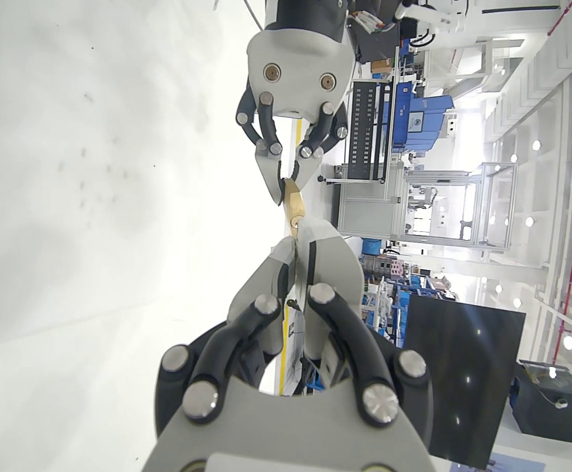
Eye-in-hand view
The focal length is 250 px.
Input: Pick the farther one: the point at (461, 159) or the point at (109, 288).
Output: point at (461, 159)
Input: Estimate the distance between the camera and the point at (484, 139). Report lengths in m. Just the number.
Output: 6.41
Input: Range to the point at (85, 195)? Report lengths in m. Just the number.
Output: 0.22
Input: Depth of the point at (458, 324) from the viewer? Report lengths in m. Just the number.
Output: 1.78
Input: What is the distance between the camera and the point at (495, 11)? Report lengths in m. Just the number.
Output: 4.68
